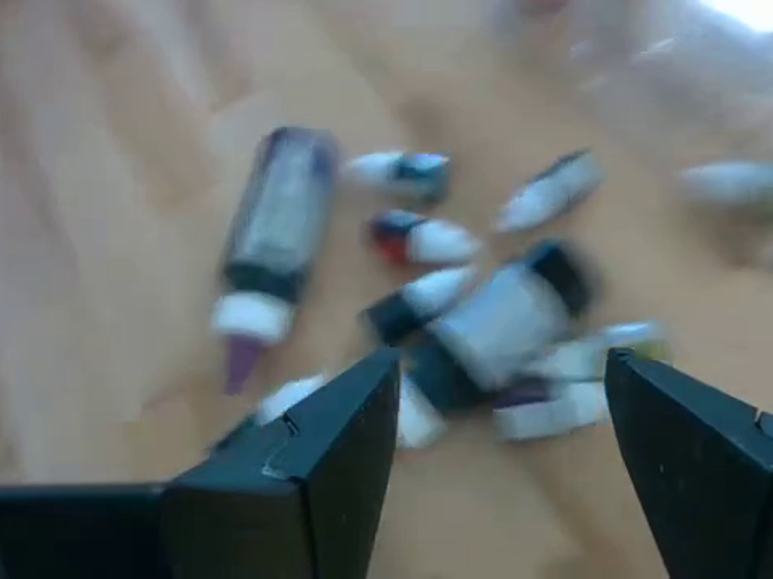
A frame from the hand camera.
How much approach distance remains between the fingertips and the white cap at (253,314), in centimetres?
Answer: 10
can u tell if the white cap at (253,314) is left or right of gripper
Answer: left
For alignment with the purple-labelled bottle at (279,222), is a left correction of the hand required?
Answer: Yes.
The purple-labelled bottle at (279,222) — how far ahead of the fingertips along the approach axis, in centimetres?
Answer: 12
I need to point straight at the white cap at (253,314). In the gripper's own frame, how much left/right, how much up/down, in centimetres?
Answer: left 10 and down 3
